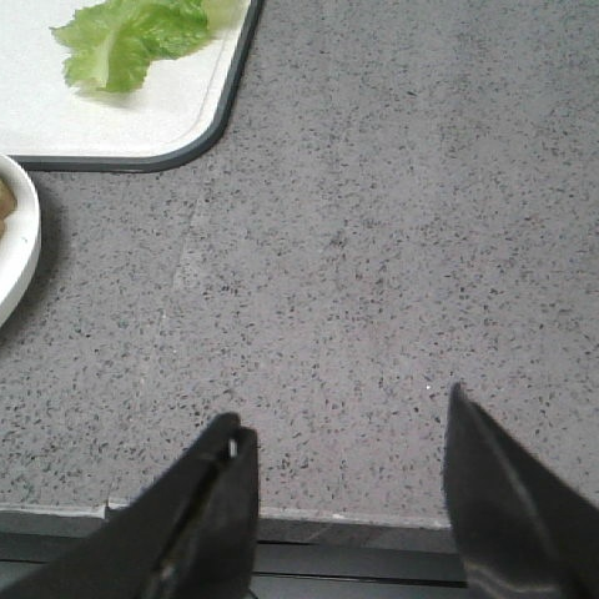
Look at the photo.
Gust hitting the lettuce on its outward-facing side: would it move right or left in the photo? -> right
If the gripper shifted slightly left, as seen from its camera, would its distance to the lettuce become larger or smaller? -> smaller
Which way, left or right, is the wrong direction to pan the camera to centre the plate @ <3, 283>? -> right
